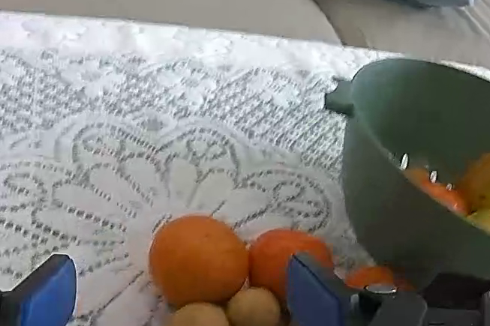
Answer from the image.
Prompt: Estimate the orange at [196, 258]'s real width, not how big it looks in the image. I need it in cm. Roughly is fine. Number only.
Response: 5

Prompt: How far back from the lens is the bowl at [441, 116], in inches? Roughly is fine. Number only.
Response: 15

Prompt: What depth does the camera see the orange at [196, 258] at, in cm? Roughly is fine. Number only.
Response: 25

